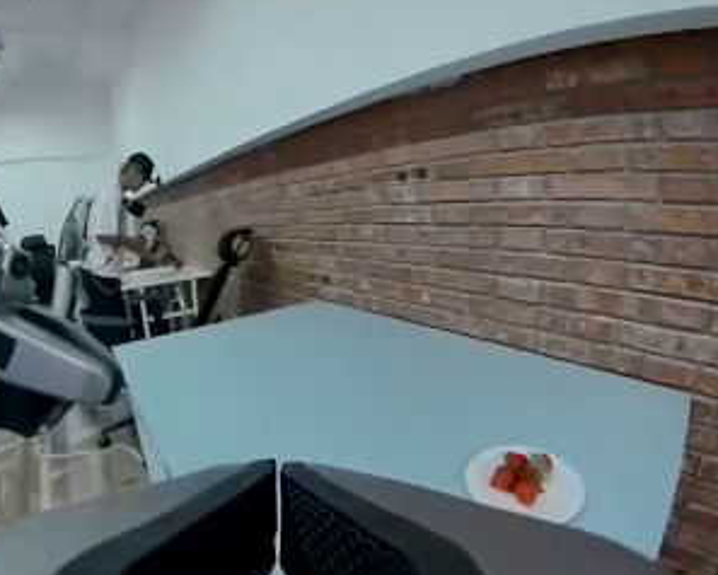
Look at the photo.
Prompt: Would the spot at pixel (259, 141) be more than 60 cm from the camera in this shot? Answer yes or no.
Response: Yes.

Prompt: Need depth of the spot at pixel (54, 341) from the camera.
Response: 15.4 cm.

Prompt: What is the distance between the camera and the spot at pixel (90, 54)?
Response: 251.5 cm.

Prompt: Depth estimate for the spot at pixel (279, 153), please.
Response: 139.7 cm.

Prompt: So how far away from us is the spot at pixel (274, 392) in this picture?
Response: 68.9 cm.

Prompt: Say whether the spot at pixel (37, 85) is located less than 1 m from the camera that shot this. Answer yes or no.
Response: No.

